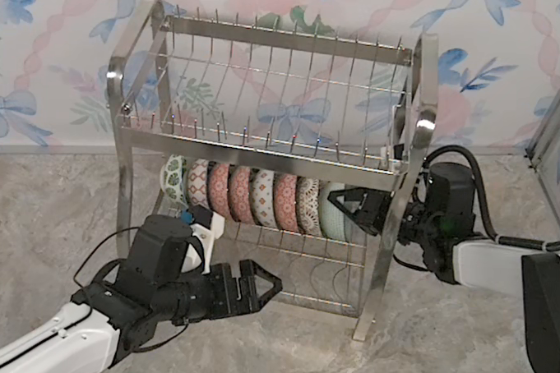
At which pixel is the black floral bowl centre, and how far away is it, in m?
(219, 176), 1.023 m
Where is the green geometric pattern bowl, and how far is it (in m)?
(263, 179), 1.017 m
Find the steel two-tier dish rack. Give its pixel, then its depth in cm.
(301, 142), 127.0 cm
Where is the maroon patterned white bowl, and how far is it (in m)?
(308, 187), 1.006 m
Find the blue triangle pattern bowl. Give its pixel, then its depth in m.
(197, 170), 1.027 m
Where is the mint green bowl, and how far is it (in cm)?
(335, 223), 99.1 cm
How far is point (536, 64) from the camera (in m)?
1.116
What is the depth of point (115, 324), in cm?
60.9
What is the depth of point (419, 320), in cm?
99.6
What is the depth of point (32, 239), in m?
1.095
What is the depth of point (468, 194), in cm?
81.9
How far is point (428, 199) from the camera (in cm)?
86.0
